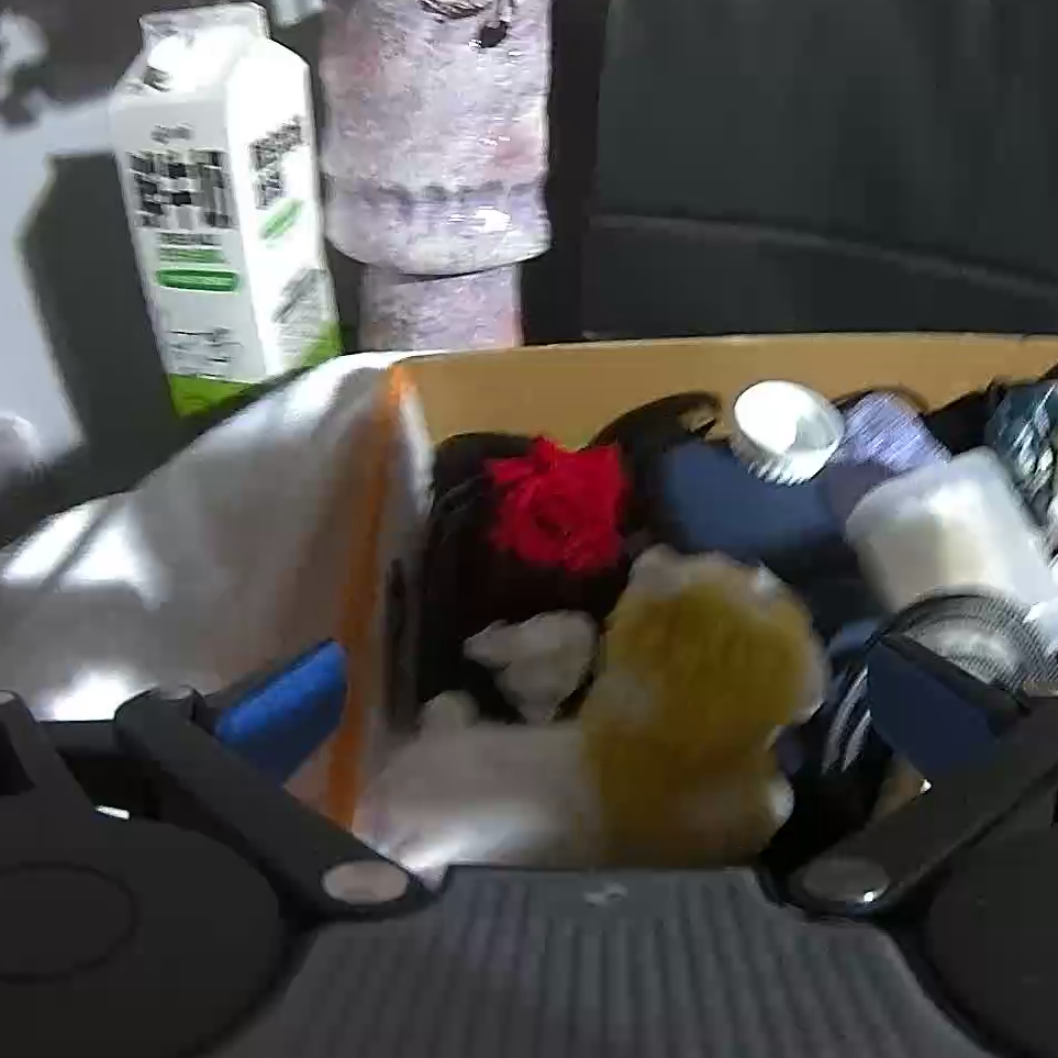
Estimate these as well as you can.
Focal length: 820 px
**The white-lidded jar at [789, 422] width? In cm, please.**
4.2

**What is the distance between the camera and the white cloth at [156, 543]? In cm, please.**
25.5

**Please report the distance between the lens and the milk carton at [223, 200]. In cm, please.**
32.4

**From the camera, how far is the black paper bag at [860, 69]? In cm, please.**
32.9

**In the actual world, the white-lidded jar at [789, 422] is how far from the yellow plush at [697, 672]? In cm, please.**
13.4

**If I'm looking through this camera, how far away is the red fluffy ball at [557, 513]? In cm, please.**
29.9

